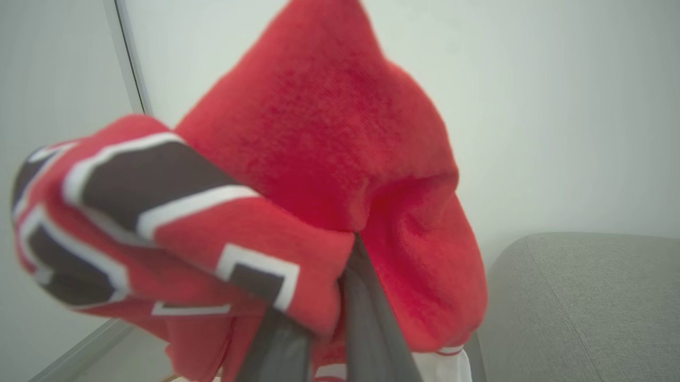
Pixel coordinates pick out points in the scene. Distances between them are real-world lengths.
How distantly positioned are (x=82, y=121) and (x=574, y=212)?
102.8 cm

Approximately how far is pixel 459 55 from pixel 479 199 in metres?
0.27

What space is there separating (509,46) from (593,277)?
0.36m

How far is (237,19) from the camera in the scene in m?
0.51

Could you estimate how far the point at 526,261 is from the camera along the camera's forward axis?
397mm

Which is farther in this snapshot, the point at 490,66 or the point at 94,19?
the point at 94,19

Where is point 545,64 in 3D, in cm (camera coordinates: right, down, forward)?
(32.6, -23.5, 39.1)

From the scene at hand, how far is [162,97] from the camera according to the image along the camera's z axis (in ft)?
2.09

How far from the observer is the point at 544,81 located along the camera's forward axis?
1.314 ft

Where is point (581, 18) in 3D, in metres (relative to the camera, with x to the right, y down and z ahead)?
(0.358, -0.288, 0.351)

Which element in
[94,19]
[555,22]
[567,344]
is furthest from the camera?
[94,19]

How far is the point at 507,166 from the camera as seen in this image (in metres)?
0.47

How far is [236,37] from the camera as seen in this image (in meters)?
0.52

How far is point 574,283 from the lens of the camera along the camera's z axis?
1.042ft

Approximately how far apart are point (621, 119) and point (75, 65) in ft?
3.42

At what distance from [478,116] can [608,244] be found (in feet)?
0.94

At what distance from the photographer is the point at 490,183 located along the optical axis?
0.49 m

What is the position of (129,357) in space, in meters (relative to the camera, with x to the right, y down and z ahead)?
(-0.532, 0.366, 0.619)

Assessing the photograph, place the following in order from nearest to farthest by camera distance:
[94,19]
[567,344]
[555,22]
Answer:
[567,344] < [555,22] < [94,19]

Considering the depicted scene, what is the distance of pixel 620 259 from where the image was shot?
0.33m

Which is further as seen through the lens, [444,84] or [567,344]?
[444,84]

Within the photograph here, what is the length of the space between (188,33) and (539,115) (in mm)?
720
